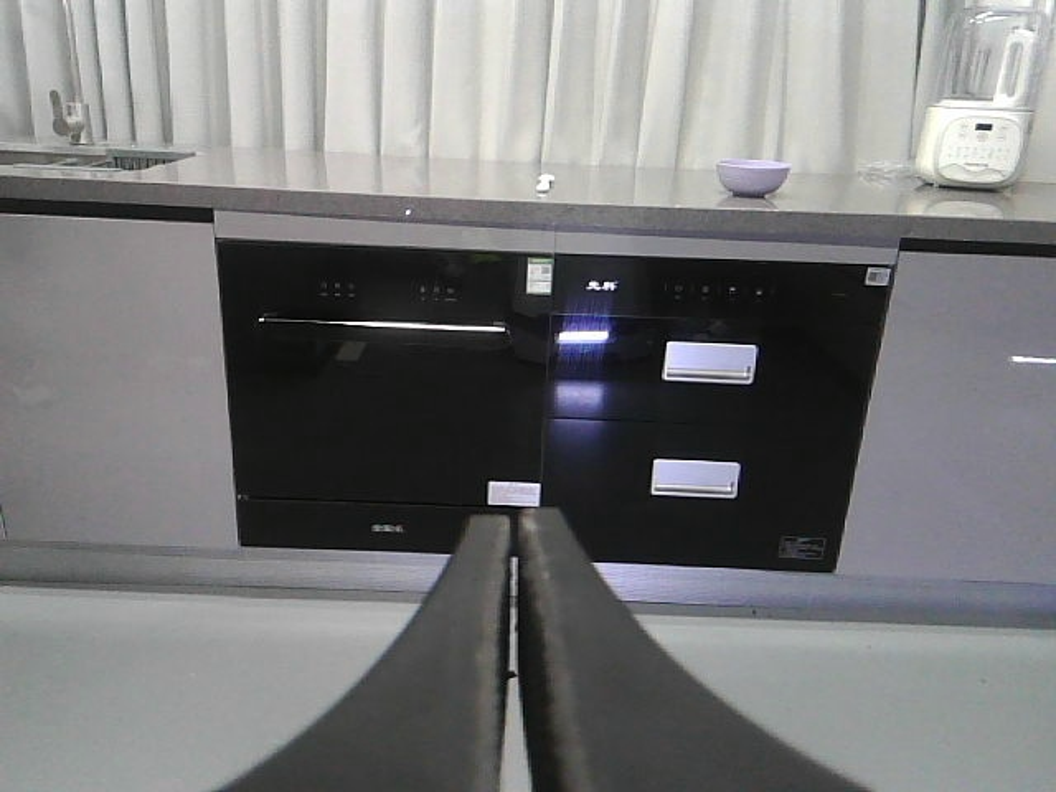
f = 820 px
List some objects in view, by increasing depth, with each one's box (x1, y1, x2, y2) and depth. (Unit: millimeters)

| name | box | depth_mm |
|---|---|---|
| small white object | [865, 267, 891, 287] | 1420 |
| small white object | [526, 257, 553, 295] | 1428 |
| purple bowl | [716, 158, 790, 196] | 1469 |
| small white object | [662, 342, 757, 384] | 1482 |
| small white object | [650, 459, 741, 500] | 1564 |
| small white object | [487, 480, 541, 508] | 1581 |
| white blender | [916, 7, 1049, 188] | 1673 |
| metal faucet | [50, 0, 92, 144] | 1802 |

